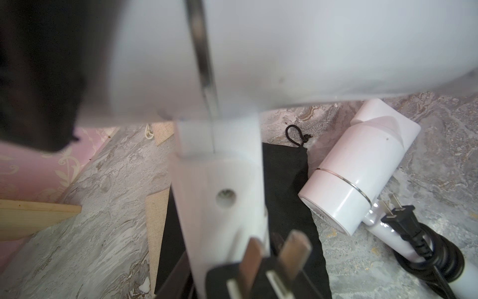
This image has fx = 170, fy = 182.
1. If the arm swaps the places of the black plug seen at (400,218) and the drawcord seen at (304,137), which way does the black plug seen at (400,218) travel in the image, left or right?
Left.
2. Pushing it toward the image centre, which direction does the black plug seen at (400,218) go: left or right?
Left.
